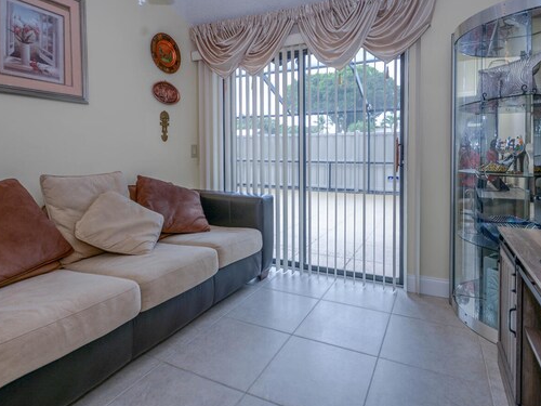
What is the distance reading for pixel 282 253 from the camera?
10.7 ft

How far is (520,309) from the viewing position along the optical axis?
137 centimetres

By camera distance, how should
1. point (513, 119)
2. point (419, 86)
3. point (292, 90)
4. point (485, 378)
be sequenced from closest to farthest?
point (485, 378), point (513, 119), point (419, 86), point (292, 90)

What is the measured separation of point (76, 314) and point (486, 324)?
212cm

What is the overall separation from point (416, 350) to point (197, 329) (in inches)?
48.6

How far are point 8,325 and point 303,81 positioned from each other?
2.58m

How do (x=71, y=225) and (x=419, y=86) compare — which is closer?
(x=71, y=225)

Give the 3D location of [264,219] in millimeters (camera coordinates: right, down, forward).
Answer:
(-49, 129, 2865)

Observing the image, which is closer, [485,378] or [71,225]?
[485,378]

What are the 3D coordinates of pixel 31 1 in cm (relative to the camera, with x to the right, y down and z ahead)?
(-145, -122, 211)

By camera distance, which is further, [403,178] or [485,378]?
[403,178]

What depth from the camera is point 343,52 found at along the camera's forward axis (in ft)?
8.75

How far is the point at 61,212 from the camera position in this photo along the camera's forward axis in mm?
2093

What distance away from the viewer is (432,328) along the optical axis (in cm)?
217

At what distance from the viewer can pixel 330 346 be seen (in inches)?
77.5

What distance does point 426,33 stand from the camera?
252cm

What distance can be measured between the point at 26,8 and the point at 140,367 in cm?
217

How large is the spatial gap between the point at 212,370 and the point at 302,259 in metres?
1.56

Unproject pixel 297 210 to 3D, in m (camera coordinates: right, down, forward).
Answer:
(0.23, 0.07, 3.15)

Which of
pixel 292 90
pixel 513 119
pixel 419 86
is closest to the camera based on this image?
pixel 513 119

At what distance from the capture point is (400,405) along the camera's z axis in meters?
1.52

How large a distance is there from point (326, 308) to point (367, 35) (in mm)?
1977

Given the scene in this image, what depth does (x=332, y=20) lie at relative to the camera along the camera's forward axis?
2708mm
